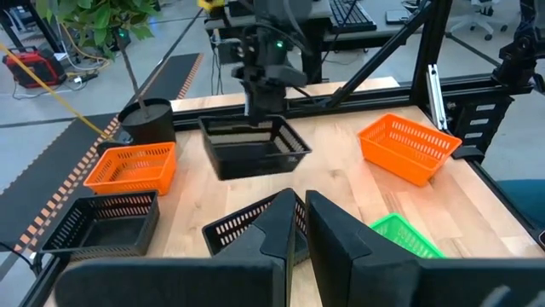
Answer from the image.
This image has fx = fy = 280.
- Where in the image can you see an orange basket?
- <410, 147>
- Distance of the spot at pixel <467, 14> from the lens?
- 359 cm
